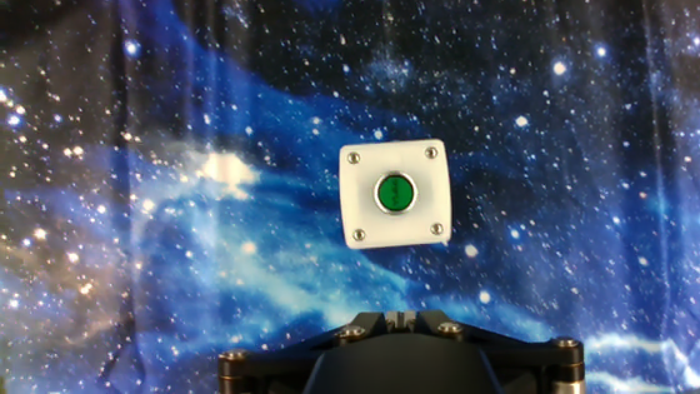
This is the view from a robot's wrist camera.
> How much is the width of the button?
2.5 centimeters
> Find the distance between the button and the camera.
36.6 centimeters
